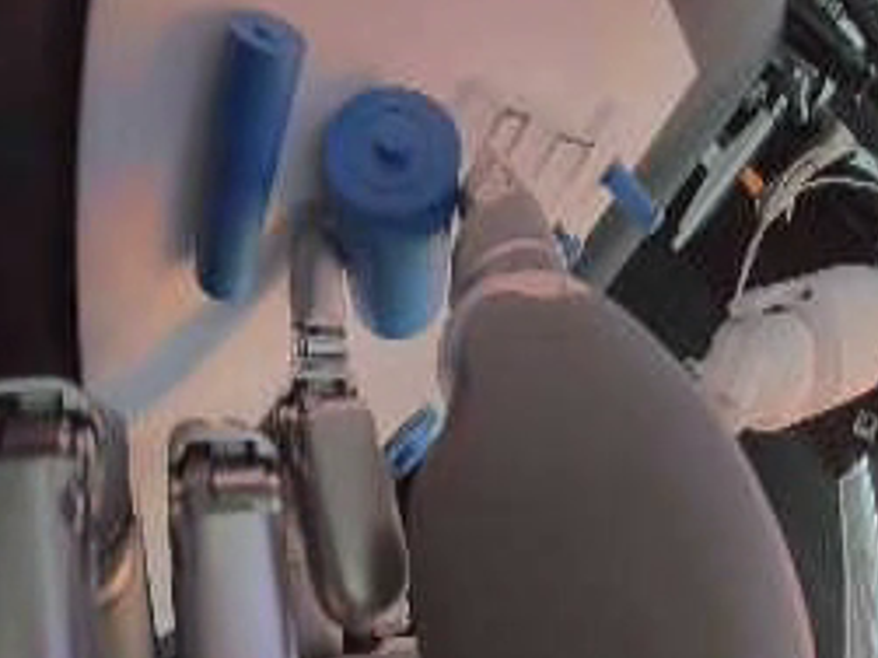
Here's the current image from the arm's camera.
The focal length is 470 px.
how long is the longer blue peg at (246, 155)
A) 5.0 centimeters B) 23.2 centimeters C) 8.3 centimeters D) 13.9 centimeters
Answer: A) 5.0 centimeters
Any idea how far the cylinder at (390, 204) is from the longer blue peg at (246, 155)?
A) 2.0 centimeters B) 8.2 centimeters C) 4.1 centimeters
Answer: C) 4.1 centimeters
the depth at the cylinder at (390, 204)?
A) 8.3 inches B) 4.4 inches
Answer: B) 4.4 inches
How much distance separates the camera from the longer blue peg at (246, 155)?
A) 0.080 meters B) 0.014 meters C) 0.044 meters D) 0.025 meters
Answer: A) 0.080 meters
